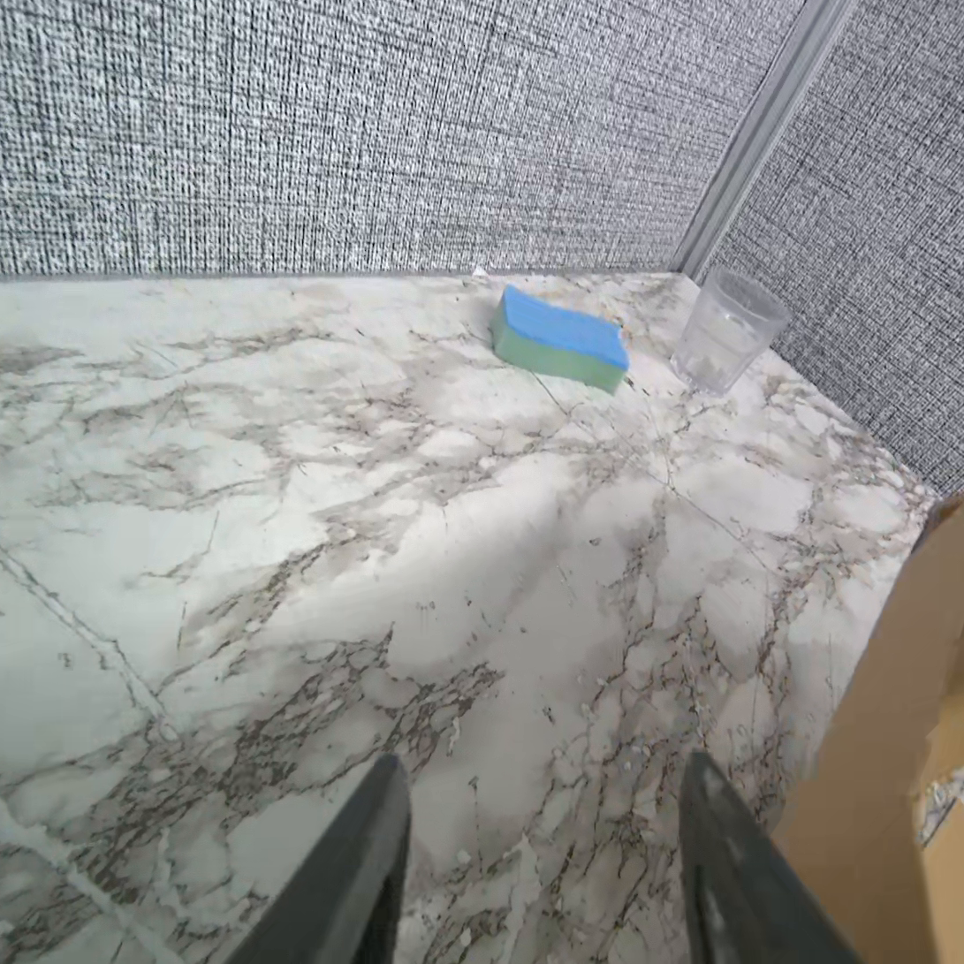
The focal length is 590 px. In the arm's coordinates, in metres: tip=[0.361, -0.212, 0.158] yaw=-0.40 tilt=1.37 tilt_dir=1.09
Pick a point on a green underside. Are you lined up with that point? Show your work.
Green underside: at (560, 348)
Spot straight below the gripper: below the picture
Error right in the picture ≈ 0.071 m
Error up in the picture ≈ 0.375 m
Picture right, in the arm's axes = (cos(yaw), sin(yaw)) = (cos(-0.40), sin(-0.40)) = (0.921, -0.389)
Picture up, in the arm's axes = (-sin(yaw), cos(yaw)) = (0.389, 0.921)
Move = error right × picture right + error up × picture up = 0.071 × (0.921, -0.389) + 0.375 × (0.389, 0.921) = (0.211, 0.318) m
New position = tip + move = (0.361, -0.212) + (0.211, 0.318) = (0.572, 0.106) m
Distance to move = √(0.211² + 0.318²) = 0.382 m
Lined up (within 0.02 m)? 0.382 ≥ 0.02, so no
